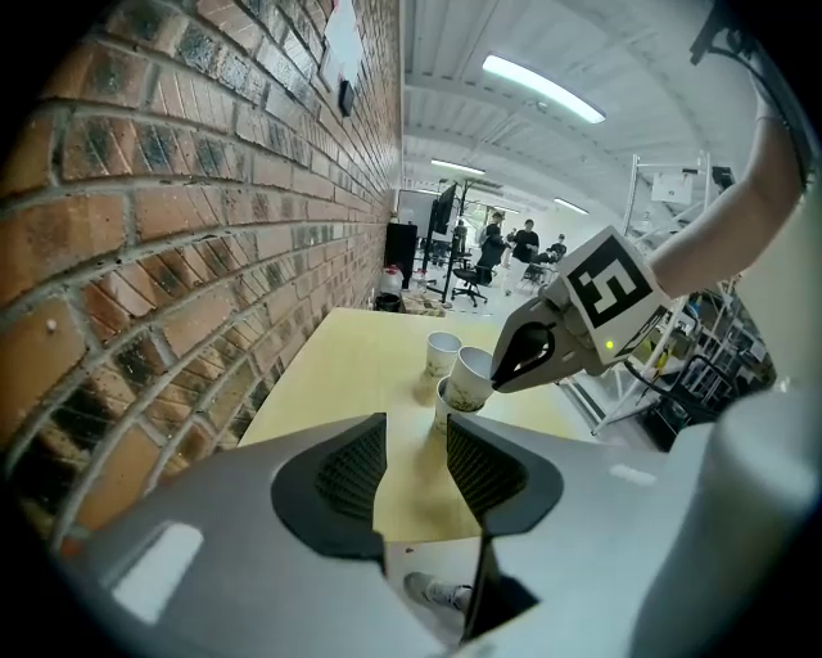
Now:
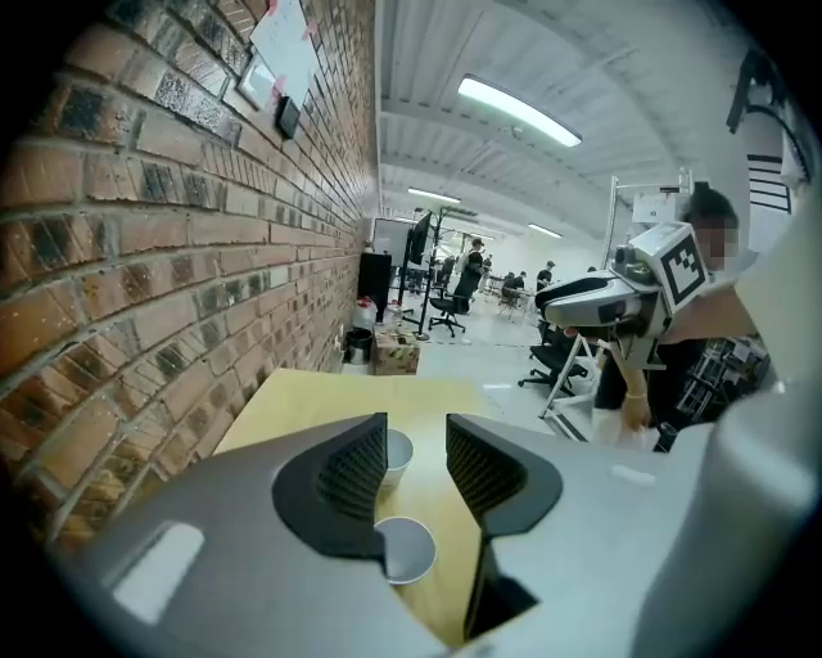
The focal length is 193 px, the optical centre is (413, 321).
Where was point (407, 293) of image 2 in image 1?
[430, 264]
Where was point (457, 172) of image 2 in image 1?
[481, 144]
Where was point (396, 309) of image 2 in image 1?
[420, 278]
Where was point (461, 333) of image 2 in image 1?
[483, 304]
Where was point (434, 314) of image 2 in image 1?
[457, 284]
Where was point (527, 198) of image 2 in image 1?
[552, 172]
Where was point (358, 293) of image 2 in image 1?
[385, 262]
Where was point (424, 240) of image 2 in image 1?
[449, 211]
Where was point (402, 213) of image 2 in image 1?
[424, 185]
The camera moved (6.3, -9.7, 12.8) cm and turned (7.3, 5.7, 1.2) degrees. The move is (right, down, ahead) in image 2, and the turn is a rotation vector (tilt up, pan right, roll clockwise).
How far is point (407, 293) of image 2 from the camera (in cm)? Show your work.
Same point in image 1: (430, 264)
Lens distortion: small
With the camera's turn undone = (430, 264) rotated by (-7.3, -5.7, -1.2) degrees = (410, 290)
Parallax in x = 410 - 407 = 3 px, too small to triangulate
Depth by eye ≈ 395.4 cm
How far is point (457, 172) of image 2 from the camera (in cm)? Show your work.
Same point in image 1: (481, 144)
Lens distortion: too large to triangulate
Depth by eye ≈ 311.9 cm
